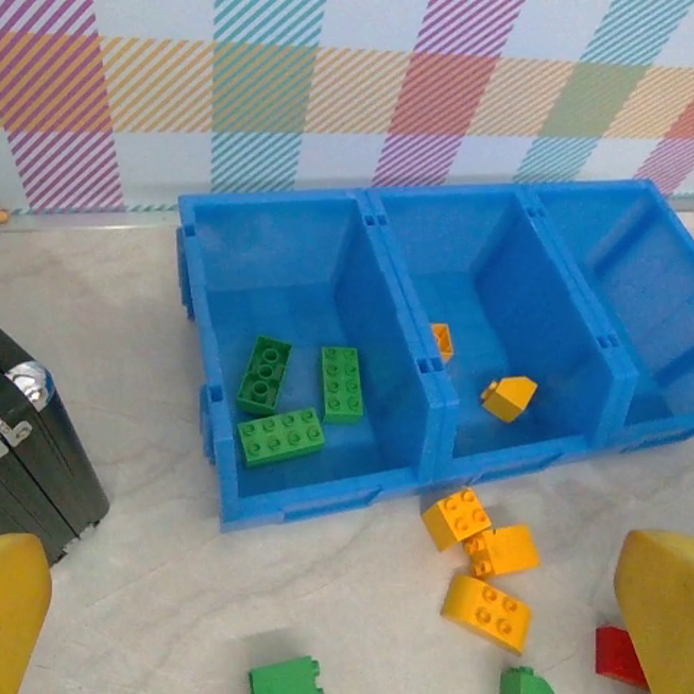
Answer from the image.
Query: On a mirror-reversed display of this view, which side of the green lego near (341,386) would the yellow lego near (476,606) show up on, left or right?
Result: left
Query: To pass between the yellow lego near (476,606) and the green lego near (341,386) without going around either, which side of the green lego near (341,386) should the fingers skim past, right or left?
Result: right
